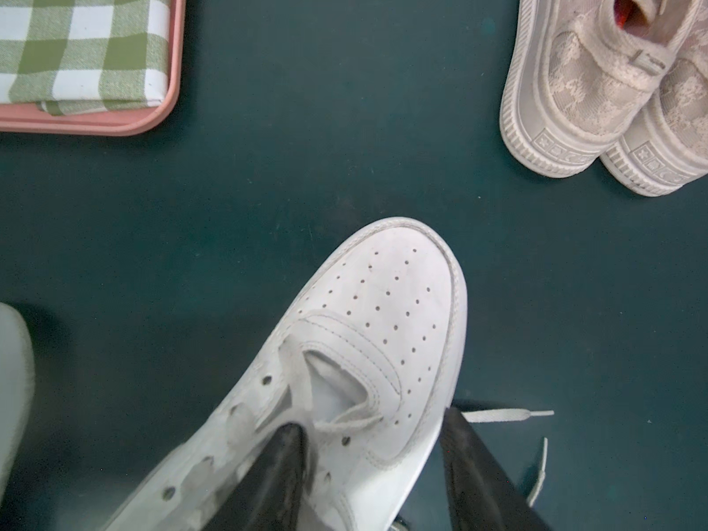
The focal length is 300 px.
Tell me the distance from the viewpoint to the pink tray near x=119, y=124. Round it. 19 cm
Order point x=178, y=135 and the shoe near x=386, y=313 by distance to the camera: which is closest? the shoe near x=386, y=313
Depth estimate for point x=682, y=100, please. Round it. 18 cm
Given point x=267, y=445 and point x=642, y=369, return the one farther from the camera. point x=642, y=369
which of point x=532, y=27 and point x=32, y=330 does the camera see from farther away point x=532, y=27
what is distance of point x=666, y=502 to the camera
Round it. 20 cm
Give me the direct distance from the pink tray near x=119, y=124 to the shoe near x=386, y=313. Round it. 20 cm
Find the real distance, not the image one, between point x=682, y=100 and point x=178, y=135. Round it. 34 cm
